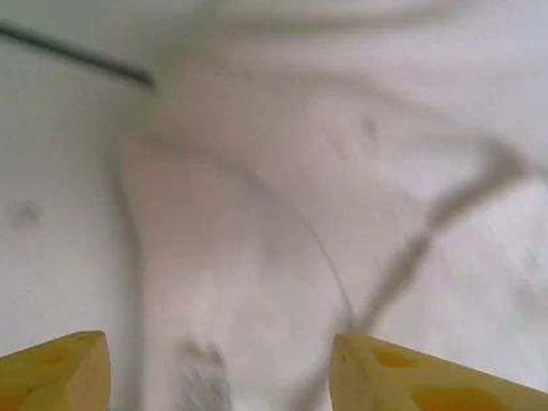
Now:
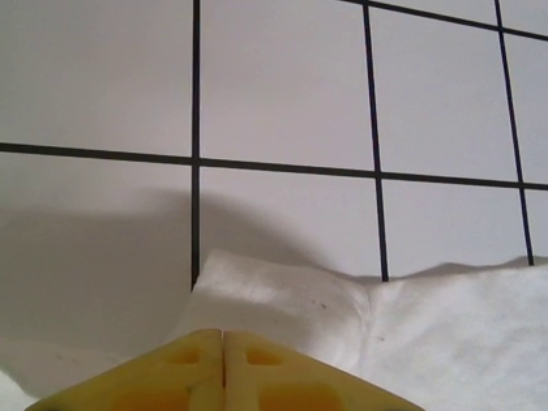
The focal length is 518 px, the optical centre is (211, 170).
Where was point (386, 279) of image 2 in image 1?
out of view
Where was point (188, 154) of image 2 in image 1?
out of view
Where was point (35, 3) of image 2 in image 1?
out of view
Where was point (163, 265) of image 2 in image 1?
out of view
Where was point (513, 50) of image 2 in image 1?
out of view
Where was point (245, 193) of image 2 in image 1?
out of view
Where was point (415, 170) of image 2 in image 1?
out of view
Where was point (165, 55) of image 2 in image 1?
out of view
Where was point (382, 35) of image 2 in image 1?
out of view
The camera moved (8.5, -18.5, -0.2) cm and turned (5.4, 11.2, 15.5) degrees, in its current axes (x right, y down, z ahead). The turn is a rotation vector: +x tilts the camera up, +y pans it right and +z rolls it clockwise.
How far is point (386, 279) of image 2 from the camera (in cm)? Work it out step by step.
In image 1: out of view, so can't triangulate
Depth by eye ~ 25.9 cm
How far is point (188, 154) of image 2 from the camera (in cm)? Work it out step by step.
In image 1: out of view, so can't triangulate
Depth by eye ~ 24.0 cm
